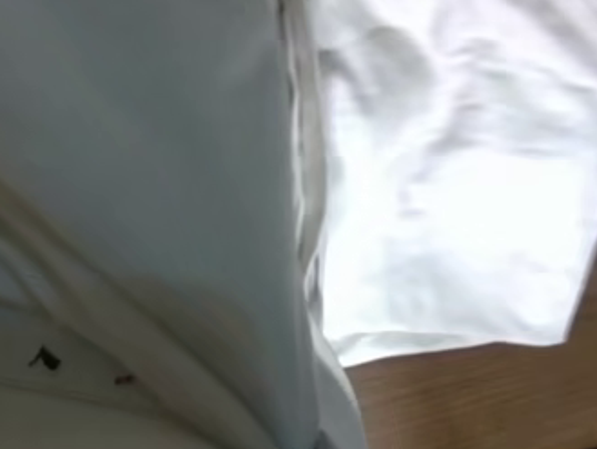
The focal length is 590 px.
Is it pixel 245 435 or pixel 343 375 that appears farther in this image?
pixel 343 375

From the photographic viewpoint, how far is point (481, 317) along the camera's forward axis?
0.333m

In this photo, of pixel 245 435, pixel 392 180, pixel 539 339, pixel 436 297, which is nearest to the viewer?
pixel 245 435

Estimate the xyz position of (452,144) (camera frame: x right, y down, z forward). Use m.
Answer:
(0.076, -0.039, 0.295)

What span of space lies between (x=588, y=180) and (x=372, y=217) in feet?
0.424

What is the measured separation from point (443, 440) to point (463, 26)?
0.779 feet

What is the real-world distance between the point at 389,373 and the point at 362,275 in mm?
66

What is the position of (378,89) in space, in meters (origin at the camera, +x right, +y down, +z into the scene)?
(0.036, -0.061, 0.273)

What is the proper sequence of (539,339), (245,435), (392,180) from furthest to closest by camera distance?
(539,339) > (392,180) > (245,435)

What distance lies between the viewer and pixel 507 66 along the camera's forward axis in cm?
28.9

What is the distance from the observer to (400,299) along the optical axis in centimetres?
31.1

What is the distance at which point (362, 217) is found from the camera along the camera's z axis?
11.39 inches

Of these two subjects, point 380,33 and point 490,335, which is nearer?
point 380,33

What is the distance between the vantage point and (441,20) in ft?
0.892

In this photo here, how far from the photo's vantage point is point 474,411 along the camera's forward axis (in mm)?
358

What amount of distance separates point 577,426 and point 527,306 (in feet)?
0.376

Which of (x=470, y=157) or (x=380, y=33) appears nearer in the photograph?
(x=380, y=33)

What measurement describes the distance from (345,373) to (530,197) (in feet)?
0.447

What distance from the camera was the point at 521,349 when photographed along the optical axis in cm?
35.3

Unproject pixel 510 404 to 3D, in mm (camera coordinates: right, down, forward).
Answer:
(132, 112, 365)

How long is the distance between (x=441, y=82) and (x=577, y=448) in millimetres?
276

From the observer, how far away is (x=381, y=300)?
0.308 metres

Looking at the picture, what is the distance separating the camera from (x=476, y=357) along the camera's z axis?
13.54 inches
